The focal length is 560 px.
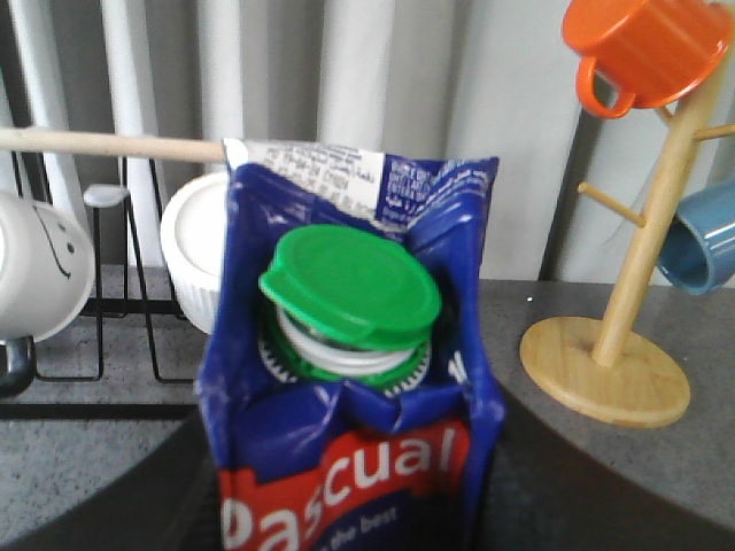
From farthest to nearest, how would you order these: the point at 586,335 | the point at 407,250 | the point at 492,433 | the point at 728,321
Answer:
the point at 728,321
the point at 586,335
the point at 407,250
the point at 492,433

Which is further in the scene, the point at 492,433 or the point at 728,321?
the point at 728,321

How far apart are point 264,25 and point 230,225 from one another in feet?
1.372

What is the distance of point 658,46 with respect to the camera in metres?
0.323

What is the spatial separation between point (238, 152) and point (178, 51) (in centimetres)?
41.5

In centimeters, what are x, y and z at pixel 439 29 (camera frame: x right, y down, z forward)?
(6.6, -20.4, 52.1)

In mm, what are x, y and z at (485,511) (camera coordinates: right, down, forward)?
(18, 39, 86)

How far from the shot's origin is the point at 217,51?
463 millimetres

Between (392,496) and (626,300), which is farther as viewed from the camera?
(626,300)

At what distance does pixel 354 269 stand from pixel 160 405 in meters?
0.332

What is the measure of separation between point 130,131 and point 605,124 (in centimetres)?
43.2

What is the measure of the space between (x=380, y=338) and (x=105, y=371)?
0.383 metres

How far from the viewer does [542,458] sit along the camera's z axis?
0.075 meters

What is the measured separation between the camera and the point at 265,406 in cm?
8.9

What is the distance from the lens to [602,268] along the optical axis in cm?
60.2

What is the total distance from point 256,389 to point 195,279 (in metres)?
0.222

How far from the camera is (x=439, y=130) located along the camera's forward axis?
1.857ft

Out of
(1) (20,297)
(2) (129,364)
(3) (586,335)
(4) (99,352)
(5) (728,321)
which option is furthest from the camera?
(5) (728,321)

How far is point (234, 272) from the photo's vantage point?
0.099 m

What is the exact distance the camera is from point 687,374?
0.482 metres

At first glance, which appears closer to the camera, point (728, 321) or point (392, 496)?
point (392, 496)

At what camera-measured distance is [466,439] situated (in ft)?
0.300

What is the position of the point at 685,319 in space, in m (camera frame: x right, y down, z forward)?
(0.313, 0.066, 0.564)
